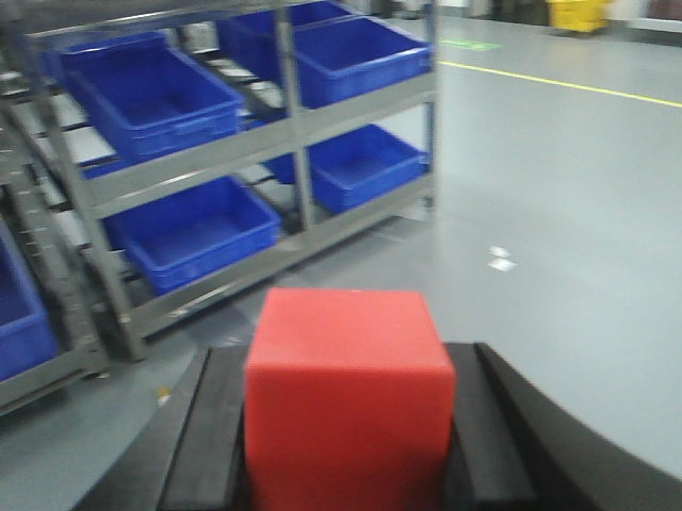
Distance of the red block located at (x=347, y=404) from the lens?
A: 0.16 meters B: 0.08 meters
B

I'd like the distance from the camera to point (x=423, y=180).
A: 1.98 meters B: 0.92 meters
A

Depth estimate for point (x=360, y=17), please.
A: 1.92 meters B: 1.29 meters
A

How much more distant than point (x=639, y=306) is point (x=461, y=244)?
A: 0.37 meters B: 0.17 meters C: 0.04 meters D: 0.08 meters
A

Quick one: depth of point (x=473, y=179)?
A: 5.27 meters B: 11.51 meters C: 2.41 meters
C

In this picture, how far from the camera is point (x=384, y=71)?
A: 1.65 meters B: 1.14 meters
A

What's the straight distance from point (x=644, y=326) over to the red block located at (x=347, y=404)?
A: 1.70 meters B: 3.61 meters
A

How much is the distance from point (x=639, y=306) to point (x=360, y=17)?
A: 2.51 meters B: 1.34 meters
B

